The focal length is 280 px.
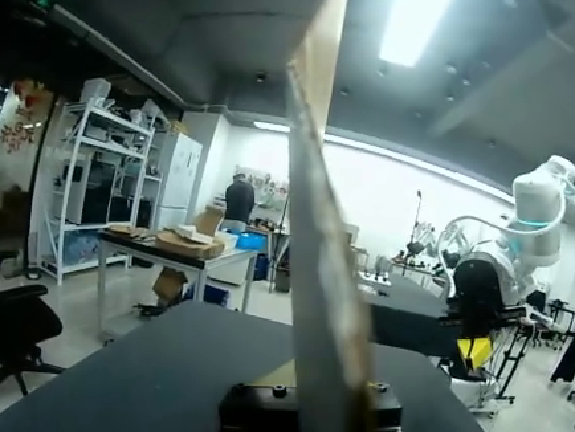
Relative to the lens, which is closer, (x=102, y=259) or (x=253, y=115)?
(x=102, y=259)

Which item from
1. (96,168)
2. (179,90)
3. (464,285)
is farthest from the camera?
(179,90)

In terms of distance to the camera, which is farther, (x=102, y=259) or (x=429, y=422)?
(x=102, y=259)

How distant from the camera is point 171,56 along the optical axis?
121.09 inches

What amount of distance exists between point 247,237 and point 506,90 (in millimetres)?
2925

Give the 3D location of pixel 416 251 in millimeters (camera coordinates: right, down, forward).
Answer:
(1004, 251, 1996)

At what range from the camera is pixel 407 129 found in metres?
4.316

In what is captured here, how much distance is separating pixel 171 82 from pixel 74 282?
303.2 centimetres

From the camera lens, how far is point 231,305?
276.5cm

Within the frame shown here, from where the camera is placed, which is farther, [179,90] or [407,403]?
[179,90]

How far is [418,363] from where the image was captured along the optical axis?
570mm

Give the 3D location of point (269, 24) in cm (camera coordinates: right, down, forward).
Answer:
(-26.1, -234.2, 279.2)

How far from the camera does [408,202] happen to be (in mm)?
4714

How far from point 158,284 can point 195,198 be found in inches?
105.12

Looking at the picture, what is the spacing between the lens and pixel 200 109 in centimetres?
444.5

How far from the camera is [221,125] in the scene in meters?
4.603

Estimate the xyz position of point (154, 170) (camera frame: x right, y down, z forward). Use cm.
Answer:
(-176.5, -66.0, 339.3)

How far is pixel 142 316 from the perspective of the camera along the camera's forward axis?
183.0 cm

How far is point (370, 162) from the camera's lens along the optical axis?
482.4 cm

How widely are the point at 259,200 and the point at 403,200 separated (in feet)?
8.449

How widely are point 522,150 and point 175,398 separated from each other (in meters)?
5.427

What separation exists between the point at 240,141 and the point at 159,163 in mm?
1910

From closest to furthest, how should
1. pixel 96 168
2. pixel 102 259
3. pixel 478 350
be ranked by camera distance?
pixel 478 350 < pixel 102 259 < pixel 96 168
